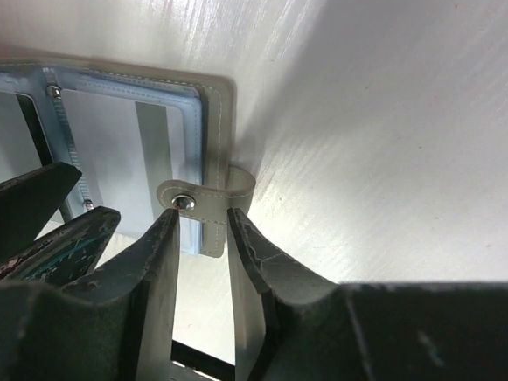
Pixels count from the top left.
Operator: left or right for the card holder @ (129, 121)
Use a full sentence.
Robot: Horizontally, the card holder @ (129, 121) is offset from the gripper to the left.
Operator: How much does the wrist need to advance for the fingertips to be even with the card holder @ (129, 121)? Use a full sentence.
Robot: Moving straight along its axis, the tool tip reaches the level of the card holder @ (129, 121) after 0.032 m.
